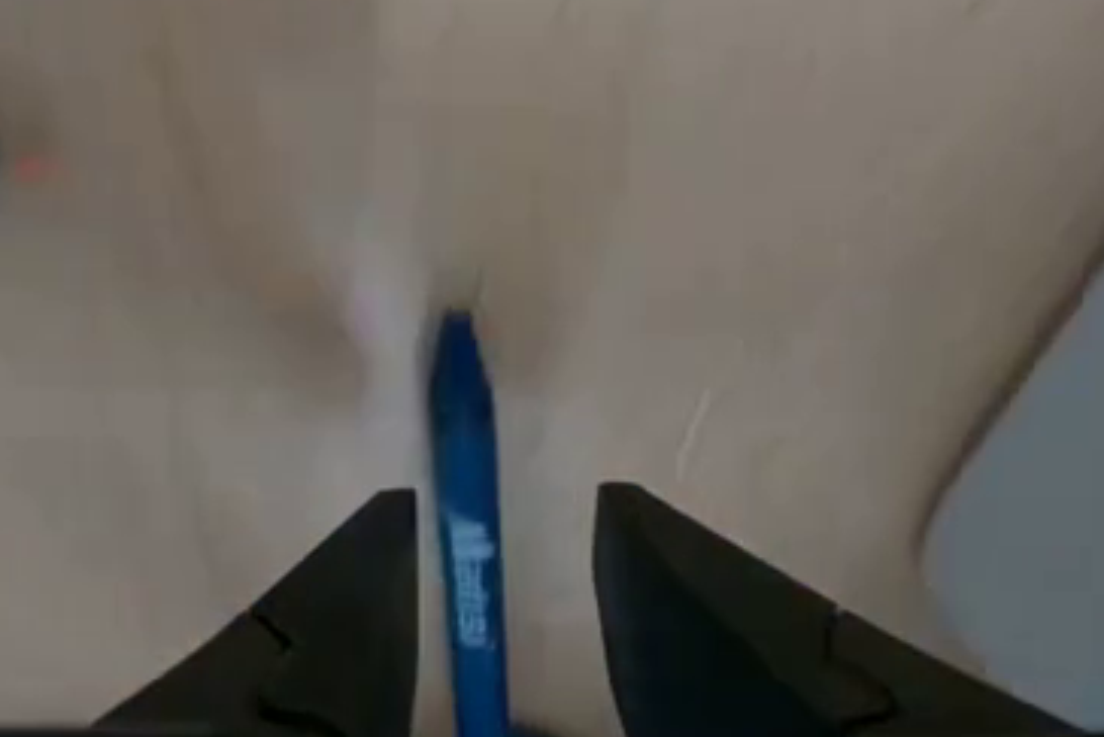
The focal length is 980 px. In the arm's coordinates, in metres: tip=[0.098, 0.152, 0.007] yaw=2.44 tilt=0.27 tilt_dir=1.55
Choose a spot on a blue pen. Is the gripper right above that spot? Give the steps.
Blue pen: at (474, 550)
Where the gripper would land: (478, 452)
Gap right in the picture ≈ -0.001 m
Gap up in the picture ≈ -0.015 m
Picture right, in the arm's axes = (cos(yaw), sin(yaw)) = (cos(2.44), sin(2.44)) = (-0.764, 0.645)
Picture up, in the arm's axes = (-sin(yaw), cos(yaw)) = (-0.645, -0.764)
Move = gap right × picture right + gap up × picture up = -0.001 × (-0.764, 0.645) + (-0.015) × (-0.645, -0.764) = (0.010, 0.011) m
New position = tip + move = (0.098, 0.152) + (0.010, 0.011) = (0.108, 0.163) m
Length of the move = √(0.010² + 0.011²) = 0.015 m
Lined up (within 0.02 m)? 0.015 < 0.02, so yes
